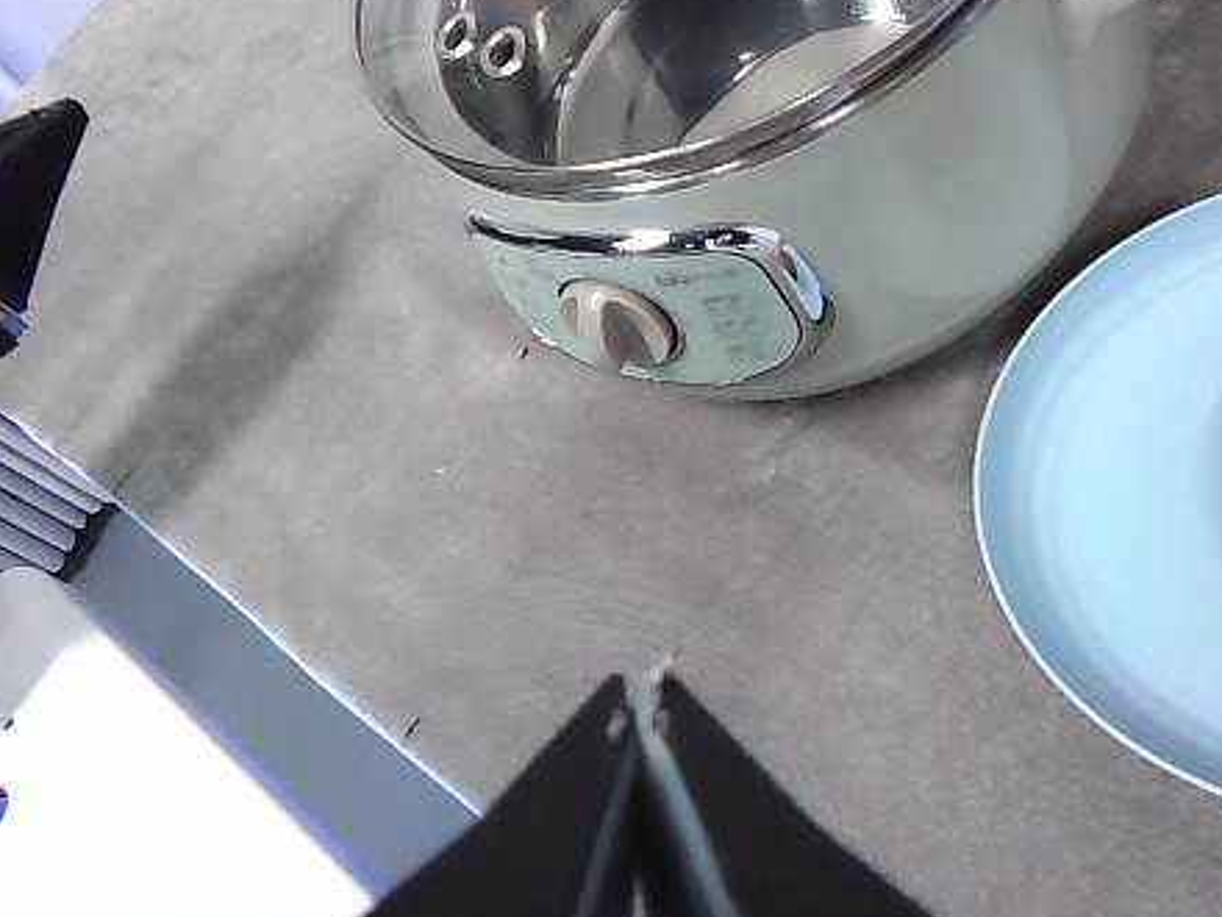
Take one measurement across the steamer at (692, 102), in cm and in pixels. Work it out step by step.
True span ~ 24.5 cm
Opposite edges: (376, 102), (1140, 102)
Span in the image = 1140 - 376 = 764 px
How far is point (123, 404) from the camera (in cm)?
60.8
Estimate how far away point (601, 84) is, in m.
0.496
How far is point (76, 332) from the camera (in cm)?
65.2
